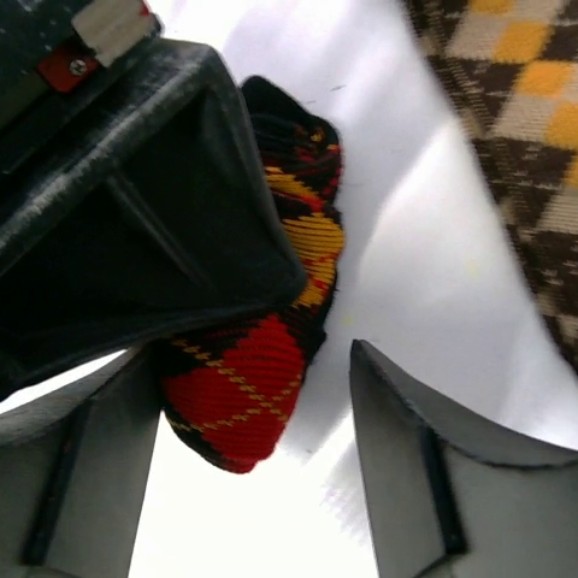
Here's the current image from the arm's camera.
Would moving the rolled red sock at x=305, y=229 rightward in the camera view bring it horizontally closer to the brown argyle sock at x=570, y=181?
yes
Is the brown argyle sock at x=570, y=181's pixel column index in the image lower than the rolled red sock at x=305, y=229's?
no
